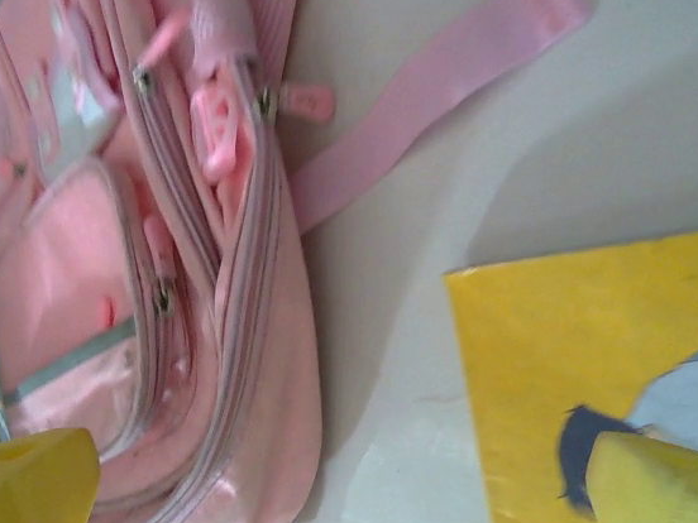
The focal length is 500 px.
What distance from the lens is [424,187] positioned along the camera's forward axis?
0.619 ft

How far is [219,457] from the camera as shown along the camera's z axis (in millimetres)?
186

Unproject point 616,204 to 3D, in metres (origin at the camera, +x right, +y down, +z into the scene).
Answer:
(0.080, -0.017, 0.150)

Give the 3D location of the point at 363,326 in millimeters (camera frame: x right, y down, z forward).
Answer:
(6, 28, 213)

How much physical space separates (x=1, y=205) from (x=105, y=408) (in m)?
0.210

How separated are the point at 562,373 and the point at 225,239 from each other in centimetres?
13.2

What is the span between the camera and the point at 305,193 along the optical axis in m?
0.225

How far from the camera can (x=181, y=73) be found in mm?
206

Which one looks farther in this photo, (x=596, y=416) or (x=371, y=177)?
(x=371, y=177)

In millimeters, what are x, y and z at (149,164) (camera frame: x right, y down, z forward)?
(-85, -41, 209)

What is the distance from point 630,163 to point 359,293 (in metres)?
0.110

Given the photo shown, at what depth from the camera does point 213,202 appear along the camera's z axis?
20.3 centimetres

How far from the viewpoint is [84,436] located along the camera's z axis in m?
0.089

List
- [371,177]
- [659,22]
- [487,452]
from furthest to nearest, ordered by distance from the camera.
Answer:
[371,177], [487,452], [659,22]

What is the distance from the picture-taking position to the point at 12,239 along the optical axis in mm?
312

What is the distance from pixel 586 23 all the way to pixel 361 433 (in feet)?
0.579

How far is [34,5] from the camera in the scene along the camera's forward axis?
27.1cm

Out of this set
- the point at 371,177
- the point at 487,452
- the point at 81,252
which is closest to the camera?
the point at 487,452

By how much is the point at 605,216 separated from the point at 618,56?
4.6cm

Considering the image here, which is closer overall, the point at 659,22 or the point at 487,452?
the point at 659,22

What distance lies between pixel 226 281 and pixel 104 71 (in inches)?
4.83

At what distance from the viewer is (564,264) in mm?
147

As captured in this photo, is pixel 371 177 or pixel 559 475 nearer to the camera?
pixel 559 475
